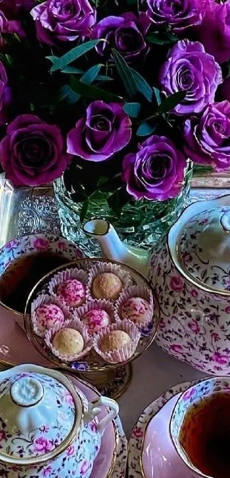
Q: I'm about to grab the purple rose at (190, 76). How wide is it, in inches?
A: I'd put it at 2.6 inches.
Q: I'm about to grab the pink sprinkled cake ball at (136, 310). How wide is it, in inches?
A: I'd put it at 1.0 inches.
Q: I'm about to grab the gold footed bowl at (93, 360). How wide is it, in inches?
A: I'd put it at 4.7 inches.
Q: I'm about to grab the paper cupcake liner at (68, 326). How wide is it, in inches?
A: I'd put it at 1.7 inches.
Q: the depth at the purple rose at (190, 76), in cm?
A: The purple rose at (190, 76) sits about 95.4 centimetres away.
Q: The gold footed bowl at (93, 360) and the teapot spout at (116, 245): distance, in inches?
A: Close to 5.1 inches.
